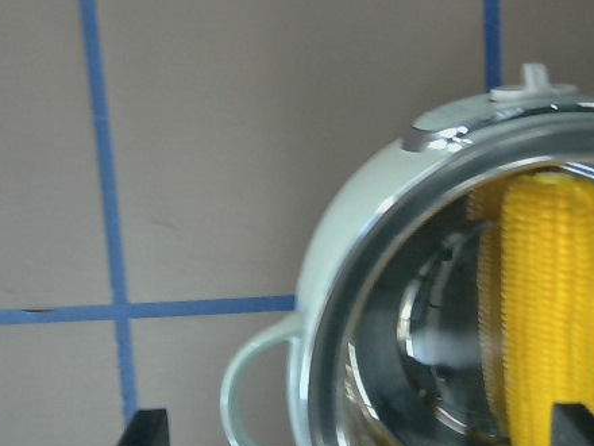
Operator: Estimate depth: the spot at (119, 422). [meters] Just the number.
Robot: 0.418
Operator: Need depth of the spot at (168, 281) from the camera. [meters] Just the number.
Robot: 0.401
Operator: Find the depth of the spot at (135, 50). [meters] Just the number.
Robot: 0.377
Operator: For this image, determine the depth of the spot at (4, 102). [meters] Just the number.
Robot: 0.384
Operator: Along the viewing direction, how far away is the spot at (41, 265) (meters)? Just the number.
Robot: 0.401
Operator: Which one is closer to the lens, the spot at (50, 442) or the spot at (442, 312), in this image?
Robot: spot at (442, 312)
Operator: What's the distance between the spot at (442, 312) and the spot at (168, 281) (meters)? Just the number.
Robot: 0.171
